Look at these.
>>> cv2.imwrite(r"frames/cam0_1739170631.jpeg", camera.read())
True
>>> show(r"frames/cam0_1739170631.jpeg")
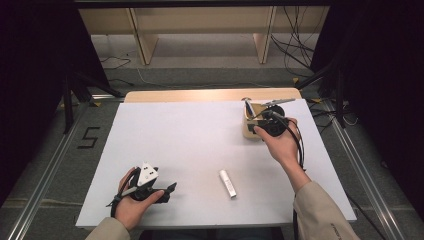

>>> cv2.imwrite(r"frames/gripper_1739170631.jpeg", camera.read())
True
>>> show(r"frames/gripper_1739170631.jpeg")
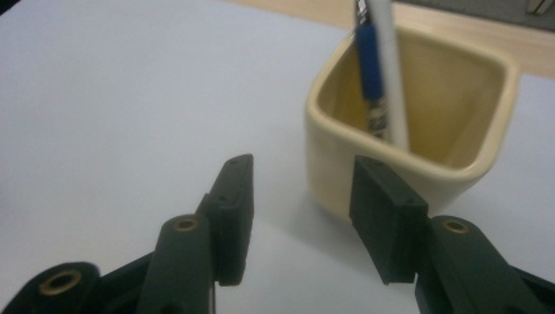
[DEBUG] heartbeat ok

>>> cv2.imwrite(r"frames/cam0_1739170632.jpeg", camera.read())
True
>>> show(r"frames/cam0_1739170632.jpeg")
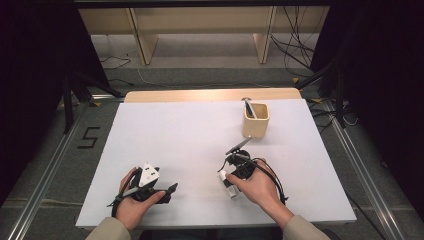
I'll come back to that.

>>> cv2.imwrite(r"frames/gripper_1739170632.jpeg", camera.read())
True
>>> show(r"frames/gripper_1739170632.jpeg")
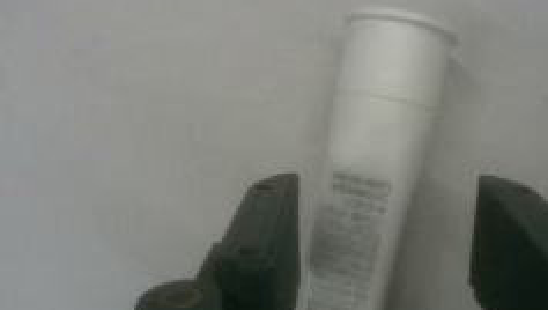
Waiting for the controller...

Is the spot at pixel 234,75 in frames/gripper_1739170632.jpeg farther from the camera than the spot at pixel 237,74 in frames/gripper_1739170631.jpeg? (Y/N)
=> N
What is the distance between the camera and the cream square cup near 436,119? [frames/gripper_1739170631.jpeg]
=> 0.181 m
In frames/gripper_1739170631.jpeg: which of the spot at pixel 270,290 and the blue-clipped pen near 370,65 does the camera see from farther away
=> The spot at pixel 270,290
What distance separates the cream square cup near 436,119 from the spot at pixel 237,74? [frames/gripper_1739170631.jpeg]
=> 0.199 m
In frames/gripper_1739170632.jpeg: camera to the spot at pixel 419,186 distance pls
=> 0.125 m
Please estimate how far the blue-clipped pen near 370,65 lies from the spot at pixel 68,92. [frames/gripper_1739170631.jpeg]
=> 0.330 m
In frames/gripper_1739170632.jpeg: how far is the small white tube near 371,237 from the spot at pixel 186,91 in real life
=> 0.073 m
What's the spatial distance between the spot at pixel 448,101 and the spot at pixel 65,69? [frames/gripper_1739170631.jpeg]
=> 0.396 m
